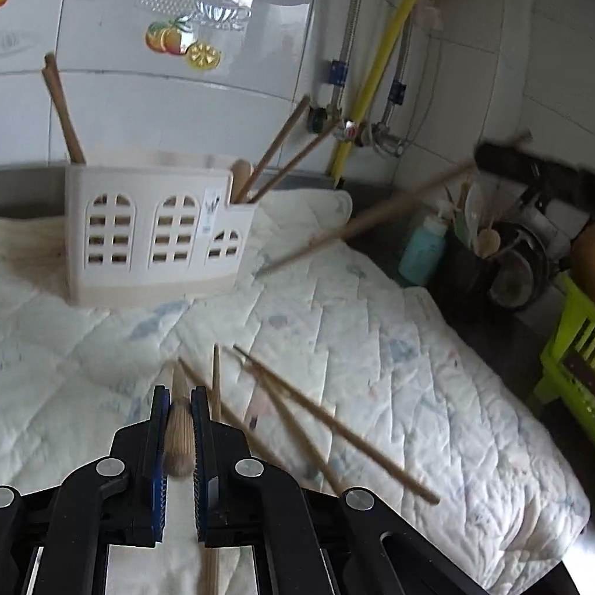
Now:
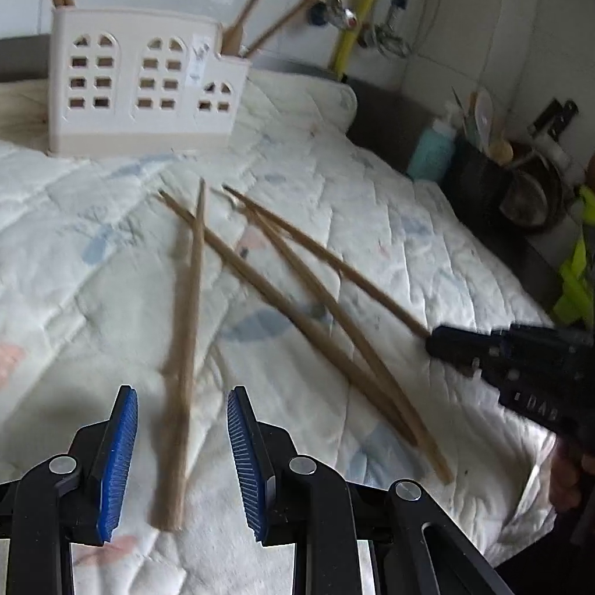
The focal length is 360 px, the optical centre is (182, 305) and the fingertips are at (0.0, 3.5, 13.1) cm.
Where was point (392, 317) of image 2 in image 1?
[373, 464]
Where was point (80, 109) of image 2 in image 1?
[98, 264]
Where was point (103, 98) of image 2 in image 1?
[121, 254]
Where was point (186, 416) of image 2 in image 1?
[215, 572]
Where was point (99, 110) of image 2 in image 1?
[116, 266]
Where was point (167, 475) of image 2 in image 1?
out of view
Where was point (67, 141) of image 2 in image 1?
[87, 293]
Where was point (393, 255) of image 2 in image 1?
[380, 393]
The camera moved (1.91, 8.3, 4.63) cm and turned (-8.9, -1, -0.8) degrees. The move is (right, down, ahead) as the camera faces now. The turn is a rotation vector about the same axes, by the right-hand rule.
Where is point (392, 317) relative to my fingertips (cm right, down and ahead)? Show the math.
In image 1: (373, 464)
Lens distortion: too large to triangulate
Estimated depth ≈ 20.6 cm
Right of the camera ≈ 13.7 cm
Down from the camera ≈ 0.7 cm
From the fingertips = (right, down, depth) − fingertips = (13.7, 0.7, 20.6) − (0.0, 3.5, 13.1) = (13.7, -2.8, 7.5) cm
Would the fingertips close on that exact spot? no
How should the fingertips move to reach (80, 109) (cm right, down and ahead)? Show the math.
In image 1: (98, 264)
Lens distortion: too large to triangulate
Estimated depth ≈ 27.3 cm
Right of the camera ≈ -9.0 cm
Down from the camera ≈ -17.3 cm
From the fingertips = (right, down, depth) − fingertips = (-9.0, -17.3, 27.3) − (0.0, 3.5, 13.1) = (-9.0, -20.8, 14.2) cm
Would the fingertips close on that exact spot? no
